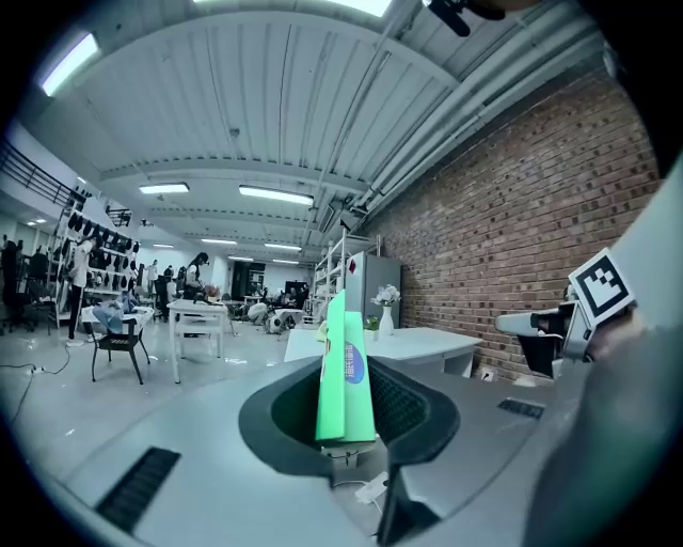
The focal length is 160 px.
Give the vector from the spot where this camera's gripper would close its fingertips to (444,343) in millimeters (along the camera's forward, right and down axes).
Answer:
(765, 630, 381)

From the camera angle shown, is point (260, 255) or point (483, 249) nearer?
point (483, 249)

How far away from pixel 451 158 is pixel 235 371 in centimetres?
343.7

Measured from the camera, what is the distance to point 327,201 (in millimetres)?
3109

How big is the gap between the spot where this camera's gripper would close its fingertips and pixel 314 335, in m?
0.968

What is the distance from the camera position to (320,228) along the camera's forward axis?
146.60 inches

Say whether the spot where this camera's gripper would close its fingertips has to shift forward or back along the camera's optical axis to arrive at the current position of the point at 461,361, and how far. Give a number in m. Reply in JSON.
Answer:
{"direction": "forward", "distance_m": 0.813}

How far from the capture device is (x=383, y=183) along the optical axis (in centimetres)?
209.5

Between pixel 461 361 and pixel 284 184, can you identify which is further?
pixel 284 184

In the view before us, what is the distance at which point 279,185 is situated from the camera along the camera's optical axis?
2573 millimetres

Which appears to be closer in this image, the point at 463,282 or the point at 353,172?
the point at 463,282

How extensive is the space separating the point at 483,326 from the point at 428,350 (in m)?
0.663

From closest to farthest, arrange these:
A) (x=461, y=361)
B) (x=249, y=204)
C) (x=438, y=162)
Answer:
(x=461, y=361) → (x=438, y=162) → (x=249, y=204)

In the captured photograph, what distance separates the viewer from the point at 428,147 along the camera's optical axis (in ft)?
4.166

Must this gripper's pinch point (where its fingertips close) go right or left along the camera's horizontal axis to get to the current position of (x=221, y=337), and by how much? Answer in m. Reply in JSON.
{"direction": "left", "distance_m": 1.258}

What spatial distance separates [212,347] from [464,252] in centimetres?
359.6

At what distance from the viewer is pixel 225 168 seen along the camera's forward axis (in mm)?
1808

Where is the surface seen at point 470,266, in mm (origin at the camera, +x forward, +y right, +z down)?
(1142, 1058, -68)

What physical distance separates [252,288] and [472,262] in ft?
16.184

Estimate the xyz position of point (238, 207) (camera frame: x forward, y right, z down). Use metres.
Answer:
(3.279, -2.496, -1.596)

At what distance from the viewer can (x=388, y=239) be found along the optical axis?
2.360 meters

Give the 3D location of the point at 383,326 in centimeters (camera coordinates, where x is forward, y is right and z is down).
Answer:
(110.3, 28.8, 37.0)

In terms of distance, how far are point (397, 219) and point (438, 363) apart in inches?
75.66

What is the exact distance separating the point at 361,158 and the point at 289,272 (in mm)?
3561

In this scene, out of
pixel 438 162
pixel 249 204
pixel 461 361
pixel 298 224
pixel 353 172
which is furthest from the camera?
pixel 298 224

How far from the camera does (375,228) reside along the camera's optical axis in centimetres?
279.8

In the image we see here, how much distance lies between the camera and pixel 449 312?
1.294m
